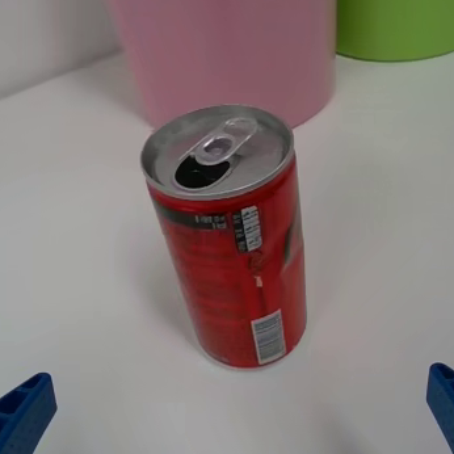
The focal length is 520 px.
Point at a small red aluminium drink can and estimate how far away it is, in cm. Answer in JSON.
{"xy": [227, 201], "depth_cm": 15.6}
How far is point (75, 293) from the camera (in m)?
0.270
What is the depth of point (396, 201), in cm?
28.9
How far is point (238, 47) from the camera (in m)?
0.307
